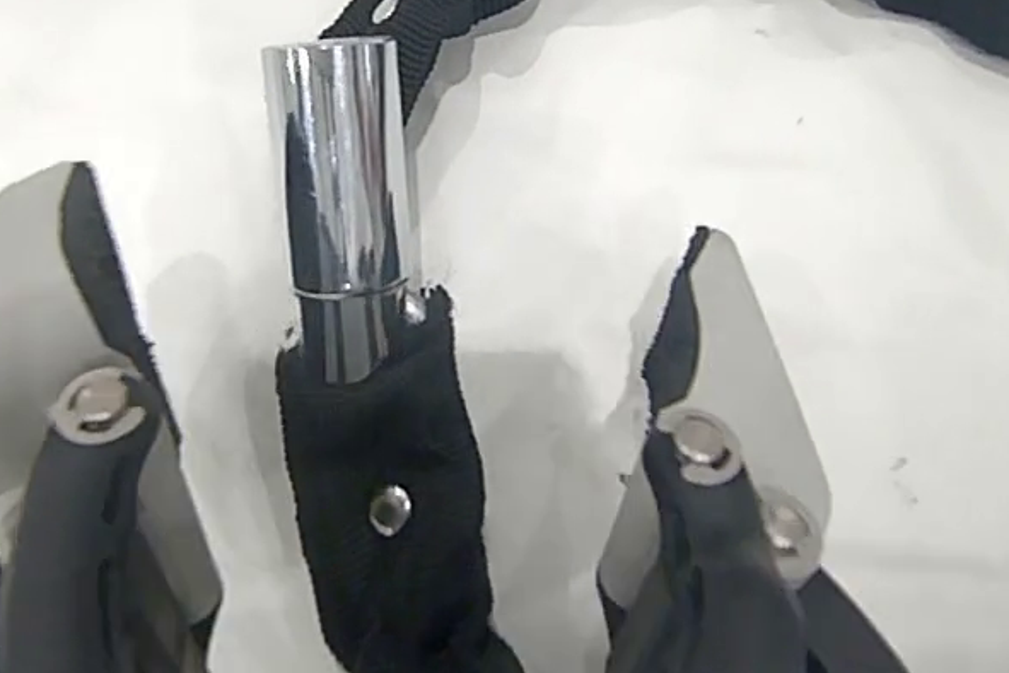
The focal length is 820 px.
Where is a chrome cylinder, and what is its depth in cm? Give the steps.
Location: (335, 93)
Opposite edges: (327, 40), (365, 376)
Size in pixels = √((365 - 327)² + (376 - 40)²) = 338 px
Physical size ≈ 4.5 cm
Distance from the camera = focal length · physical size / size in pixels = 820 · 4.5 / 338 = 10.9 cm
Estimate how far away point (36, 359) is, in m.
0.088
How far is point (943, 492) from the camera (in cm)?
12.3
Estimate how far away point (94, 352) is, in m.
0.089
